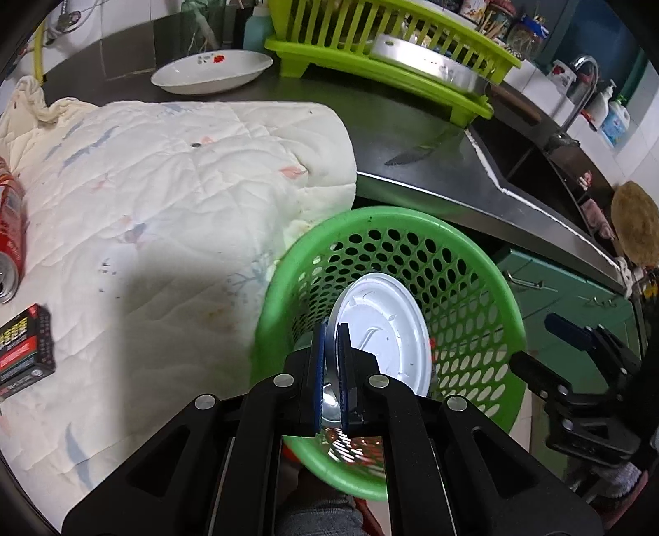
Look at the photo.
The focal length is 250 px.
farther target (the spot at [202, 220], the spot at [258, 391]) ... The spot at [202, 220].
farther target (the spot at [392, 150], the spot at [119, 339]) ... The spot at [392, 150].
farther target (the spot at [218, 388], the spot at [218, 169]) ... The spot at [218, 169].
depth at the spot at [393, 326] ... 6 inches.
distance between the spot at [218, 169] and the spot at [393, 326] ... 7 inches.
